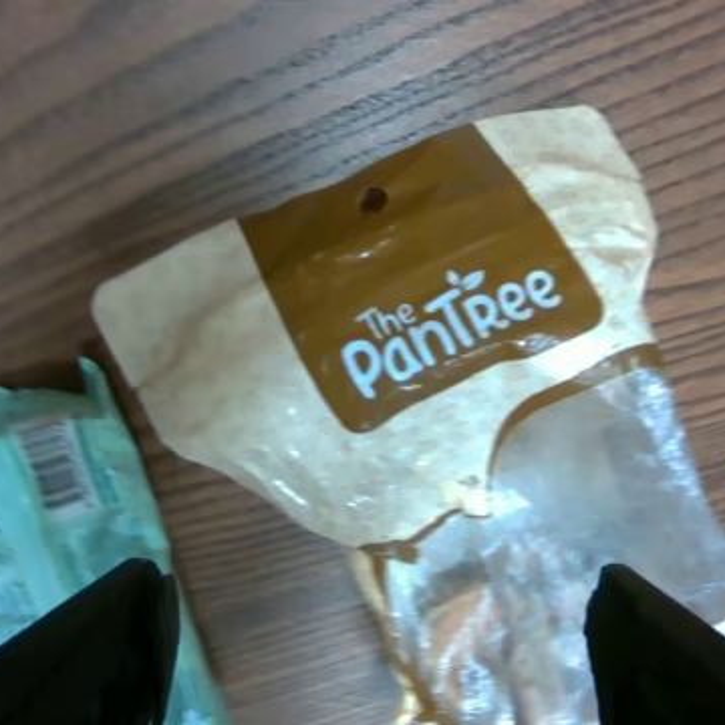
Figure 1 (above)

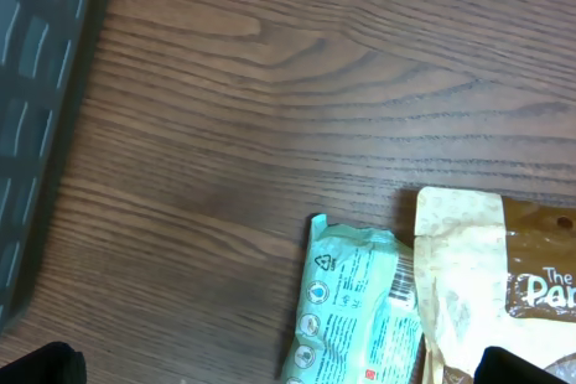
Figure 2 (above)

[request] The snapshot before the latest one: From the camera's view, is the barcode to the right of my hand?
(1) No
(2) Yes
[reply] (1) No
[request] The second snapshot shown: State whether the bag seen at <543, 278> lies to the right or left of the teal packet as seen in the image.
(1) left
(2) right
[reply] (2) right
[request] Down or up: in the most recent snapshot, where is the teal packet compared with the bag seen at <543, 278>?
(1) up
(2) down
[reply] (2) down
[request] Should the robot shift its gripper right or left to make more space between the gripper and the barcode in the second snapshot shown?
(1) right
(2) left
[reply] (2) left
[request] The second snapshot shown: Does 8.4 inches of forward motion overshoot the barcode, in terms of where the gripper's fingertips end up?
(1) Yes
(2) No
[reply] (1) Yes
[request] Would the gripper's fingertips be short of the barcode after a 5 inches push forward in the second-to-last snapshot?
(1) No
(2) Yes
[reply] (1) No
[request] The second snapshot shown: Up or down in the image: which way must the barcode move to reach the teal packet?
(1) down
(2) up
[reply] (1) down
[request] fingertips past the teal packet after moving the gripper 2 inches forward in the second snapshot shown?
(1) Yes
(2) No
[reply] (2) No
